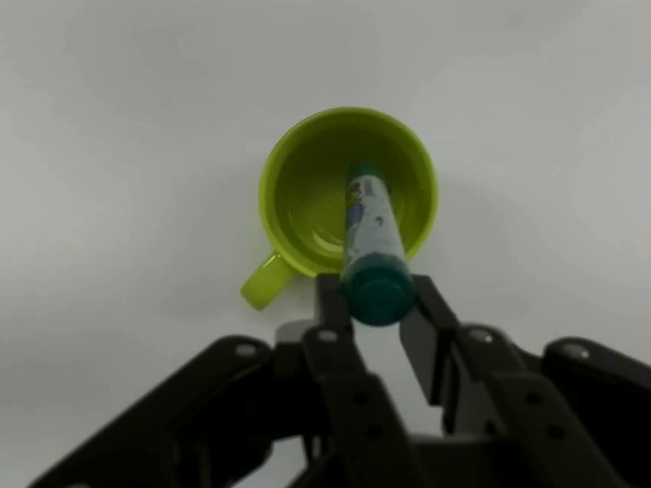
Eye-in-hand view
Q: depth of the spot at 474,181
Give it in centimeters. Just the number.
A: 36.7
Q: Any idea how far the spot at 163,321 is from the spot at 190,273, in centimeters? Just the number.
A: 3.9
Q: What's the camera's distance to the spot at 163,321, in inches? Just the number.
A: 14.8
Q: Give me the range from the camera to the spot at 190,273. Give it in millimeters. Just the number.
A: 373
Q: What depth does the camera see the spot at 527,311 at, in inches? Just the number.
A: 14.6
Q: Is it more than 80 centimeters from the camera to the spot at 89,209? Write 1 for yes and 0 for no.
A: 0
